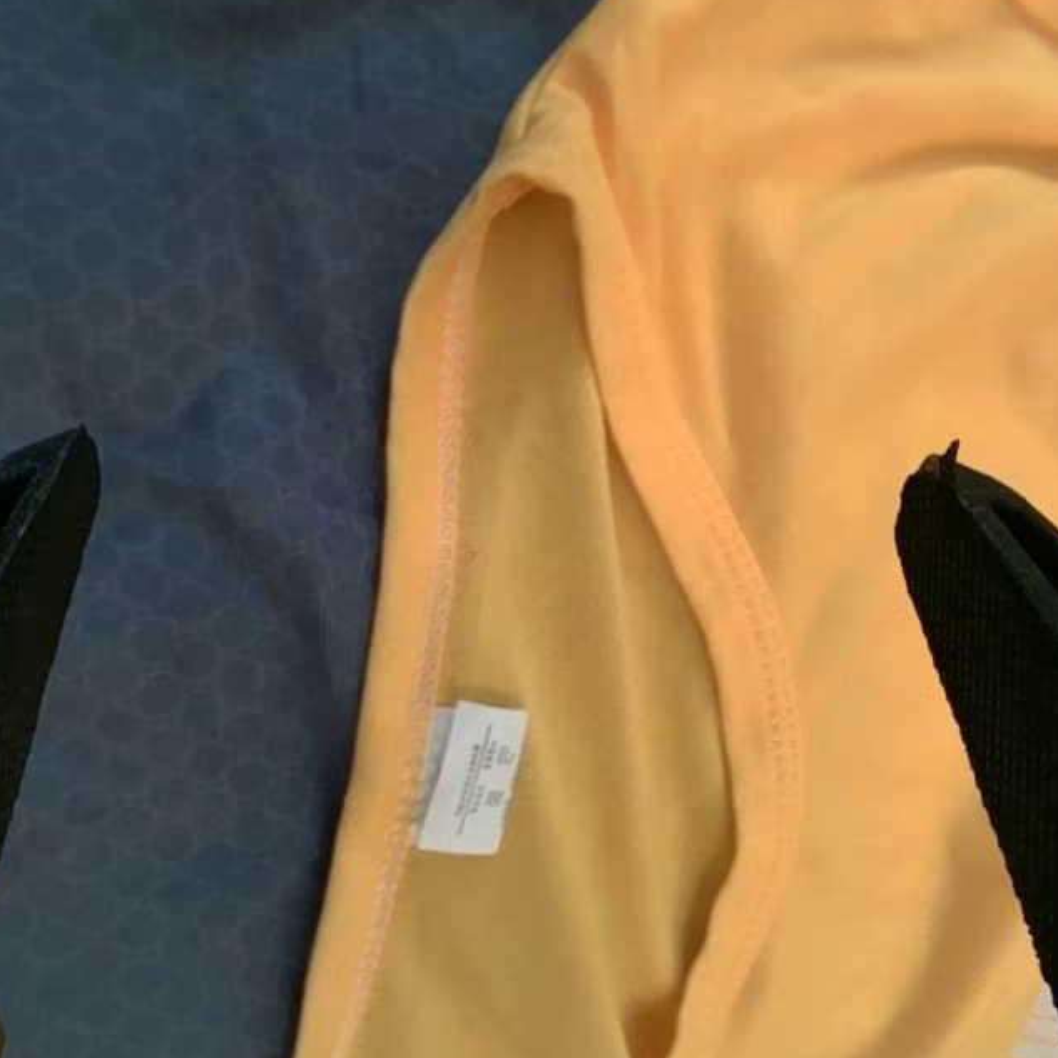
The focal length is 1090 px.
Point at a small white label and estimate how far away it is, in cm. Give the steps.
Position in the image: (482, 731)
Endpoints: (457, 853), (482, 705)
Size in pixels = √((482 − 457)² + (853 − 705)²) = 150 px
Actual size ≈ 2.3 cm
Depth = focal length × actual size / size in pixels = 1090 × 2.3 / 150 = 16.7 cm
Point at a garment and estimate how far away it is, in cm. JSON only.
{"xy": [980, 171], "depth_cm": 18.9}
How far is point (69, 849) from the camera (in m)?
0.17
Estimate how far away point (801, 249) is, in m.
0.18
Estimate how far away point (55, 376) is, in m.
0.17
